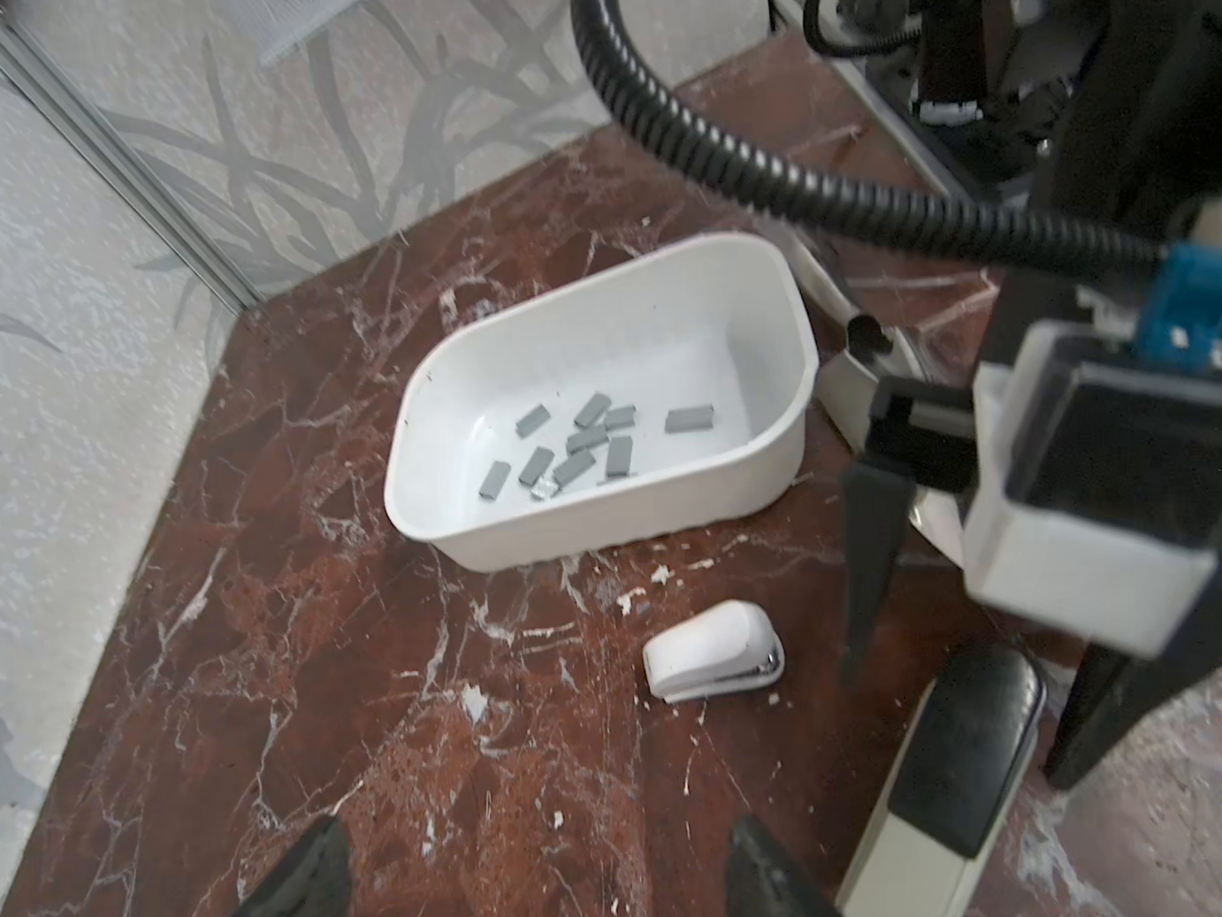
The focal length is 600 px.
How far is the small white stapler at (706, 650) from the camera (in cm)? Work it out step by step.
Physical size ~ 5.9 cm
Opposite edges: (645, 662), (777, 638)
Size in the image = sqrt((777 - 645)**2 + (662 - 638)**2) = 134 px
Depth = focal length * physical size / size in the image = 600 * 5.9 / 134 = 26.4 cm
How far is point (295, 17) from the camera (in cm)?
54.2
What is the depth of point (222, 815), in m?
0.371
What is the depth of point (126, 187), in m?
0.712
